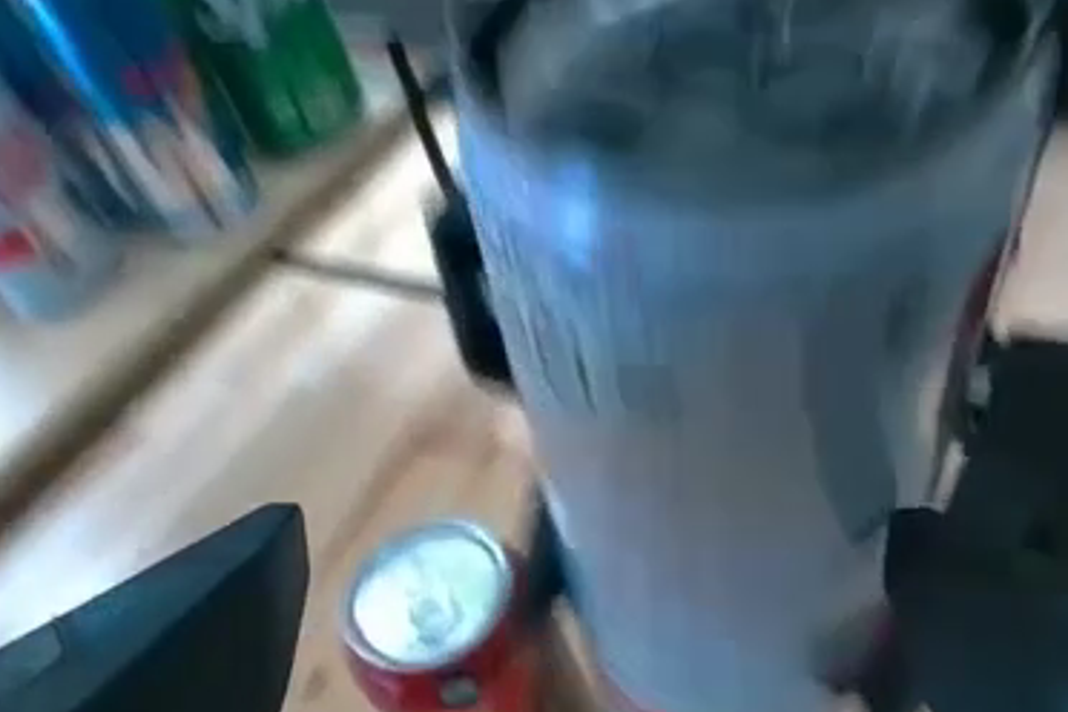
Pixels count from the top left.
Is the silver lid at <432, 587> small enough across to fit a 4 cm opening? Format: JSON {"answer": false}
Compute the norm of the vector from the can at <463, 664> to the silver lid at <432, 587>. Use cm. Format: JSON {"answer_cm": 3}
